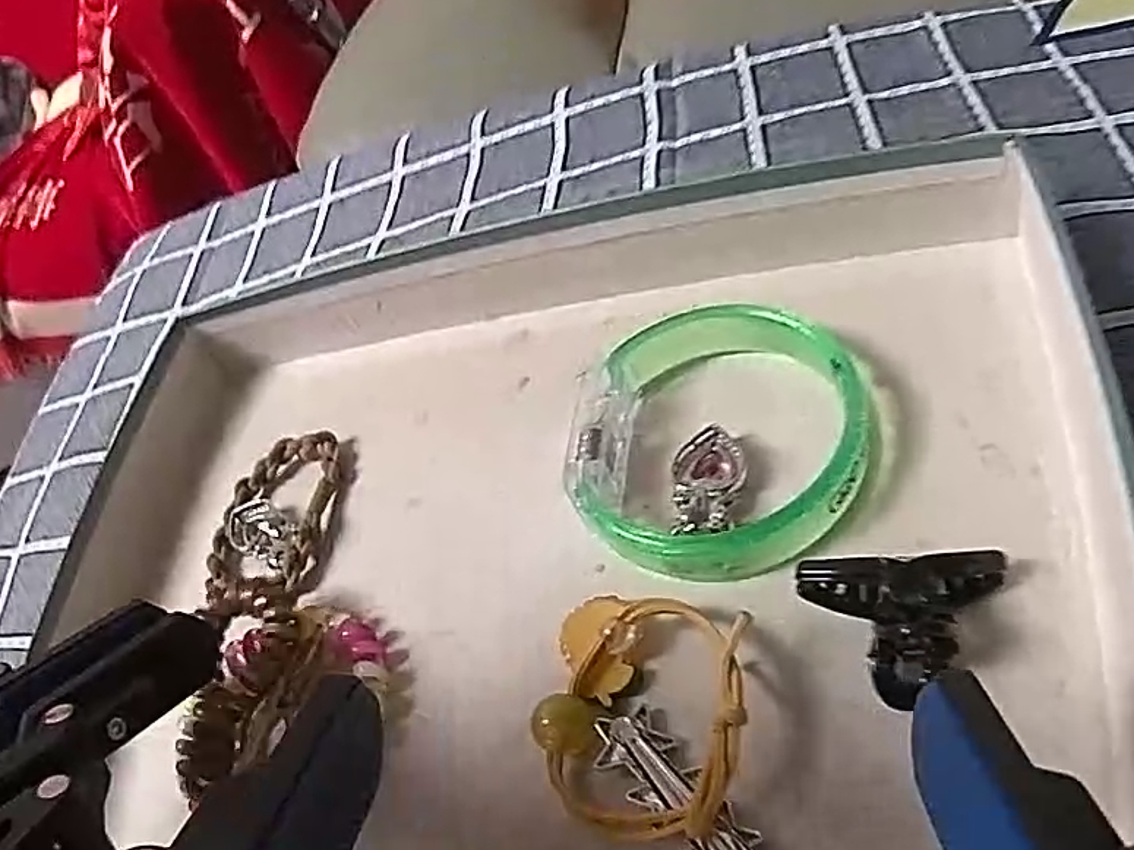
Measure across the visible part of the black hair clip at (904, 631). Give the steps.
Actual span ≈ 3.0 cm
Opposite edges: (900, 558), (909, 710)
Span in the image = √((909 - 900)² + (710 - 558)²) = 152 px
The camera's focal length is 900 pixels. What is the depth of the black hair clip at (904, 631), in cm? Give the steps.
Depth = focal length · actual span / span in the image = 900 · 3.0 / 152 = 17.8 cm
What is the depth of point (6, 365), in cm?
93.4
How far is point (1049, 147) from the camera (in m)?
0.253
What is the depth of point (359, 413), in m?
0.279
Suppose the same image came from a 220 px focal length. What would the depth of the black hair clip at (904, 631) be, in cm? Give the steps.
Depth = focal length · actual span / span in the image = 220 · 3.0 / 152 = 4.3 cm
